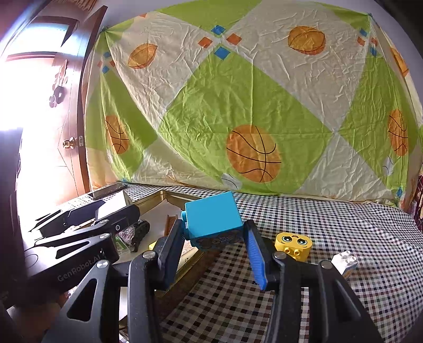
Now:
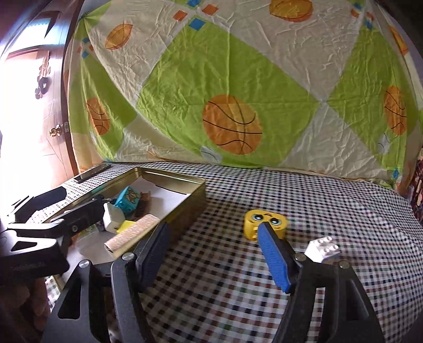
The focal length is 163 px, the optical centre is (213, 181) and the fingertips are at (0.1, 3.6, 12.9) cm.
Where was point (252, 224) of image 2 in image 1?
[283, 244]
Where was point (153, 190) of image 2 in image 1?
[179, 213]
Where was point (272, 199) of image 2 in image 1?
[293, 224]
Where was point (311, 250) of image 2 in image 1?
[335, 262]
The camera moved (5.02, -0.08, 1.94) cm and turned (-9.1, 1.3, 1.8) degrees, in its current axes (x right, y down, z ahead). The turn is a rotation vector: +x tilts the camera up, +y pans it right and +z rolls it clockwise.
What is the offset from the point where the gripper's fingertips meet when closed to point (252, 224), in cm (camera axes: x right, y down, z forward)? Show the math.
Match in image 1: (283, 244)
Lens distortion: too large to triangulate
Depth ~ 21.1 cm
Right of the camera ~ 5.4 cm
Down from the camera ~ 5.8 cm
Offset = (right, down, depth) - fingertips = (5.4, 5.8, 21.1) - (0.1, 3.6, 12.9) = (5.3, 2.2, 8.2) cm
Between the fingers? no
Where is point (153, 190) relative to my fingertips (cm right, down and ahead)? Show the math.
Match in image 1: (179, 213)
Lens distortion: too large to triangulate
Depth ~ 35.2 cm
Right of the camera ~ -13.5 cm
Down from the camera ~ 1.9 cm
Offset = (right, down, depth) - fingertips = (-13.5, 1.9, 35.2) - (0.1, 3.6, 12.9) = (-13.6, -1.7, 22.3) cm
Between the fingers? no
